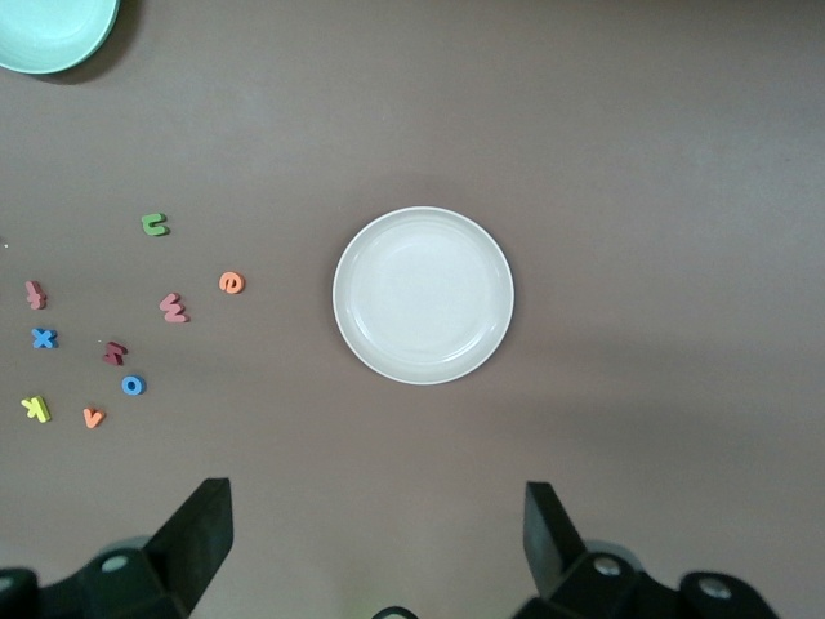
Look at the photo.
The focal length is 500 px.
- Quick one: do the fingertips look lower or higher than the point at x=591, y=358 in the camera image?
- Lower.
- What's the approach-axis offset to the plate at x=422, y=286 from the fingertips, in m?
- Roughly 0.408 meters.
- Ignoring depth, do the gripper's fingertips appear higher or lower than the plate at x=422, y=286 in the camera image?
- Lower.
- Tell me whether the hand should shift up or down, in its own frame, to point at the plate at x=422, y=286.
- Up.
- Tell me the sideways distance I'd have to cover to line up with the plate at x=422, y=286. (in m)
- Right: 0.022 meters.
